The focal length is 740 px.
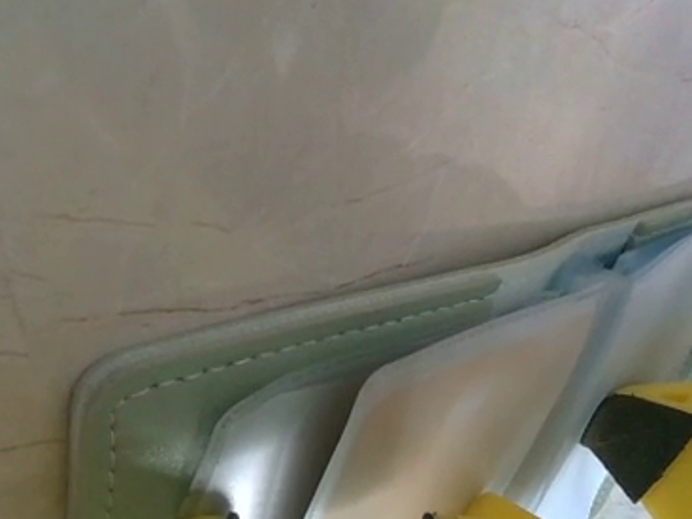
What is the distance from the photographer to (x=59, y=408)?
0.067 meters

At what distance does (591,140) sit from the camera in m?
0.110

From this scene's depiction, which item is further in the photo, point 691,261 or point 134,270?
point 691,261

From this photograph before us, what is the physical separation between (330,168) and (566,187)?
5.1 centimetres

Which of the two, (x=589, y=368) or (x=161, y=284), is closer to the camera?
(x=161, y=284)

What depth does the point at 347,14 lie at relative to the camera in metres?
0.067

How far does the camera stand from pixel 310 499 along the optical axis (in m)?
0.098

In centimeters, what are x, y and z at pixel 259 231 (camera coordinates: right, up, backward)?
(-0.9, 0.3, -7.4)

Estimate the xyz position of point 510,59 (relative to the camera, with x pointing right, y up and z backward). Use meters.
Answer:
(0.019, 0.023, -0.087)

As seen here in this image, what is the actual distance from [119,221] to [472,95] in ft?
0.144

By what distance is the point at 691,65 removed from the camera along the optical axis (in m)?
0.119

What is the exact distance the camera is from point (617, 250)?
131 millimetres

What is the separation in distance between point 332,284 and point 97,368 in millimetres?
29

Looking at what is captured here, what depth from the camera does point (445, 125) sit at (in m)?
0.085

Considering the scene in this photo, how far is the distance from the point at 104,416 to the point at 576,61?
0.071 meters

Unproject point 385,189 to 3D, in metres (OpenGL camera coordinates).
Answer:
(0.004, 0.008, -0.084)

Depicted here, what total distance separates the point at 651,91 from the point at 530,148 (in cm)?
2.9

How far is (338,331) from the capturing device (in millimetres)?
87

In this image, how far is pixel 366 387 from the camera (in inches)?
3.48

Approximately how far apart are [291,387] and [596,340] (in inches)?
2.84

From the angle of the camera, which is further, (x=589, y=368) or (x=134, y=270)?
(x=589, y=368)

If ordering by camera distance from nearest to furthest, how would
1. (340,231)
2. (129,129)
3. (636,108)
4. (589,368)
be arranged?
(129,129), (340,231), (636,108), (589,368)

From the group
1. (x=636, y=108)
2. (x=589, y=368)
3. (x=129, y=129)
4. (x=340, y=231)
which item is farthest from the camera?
(x=589, y=368)
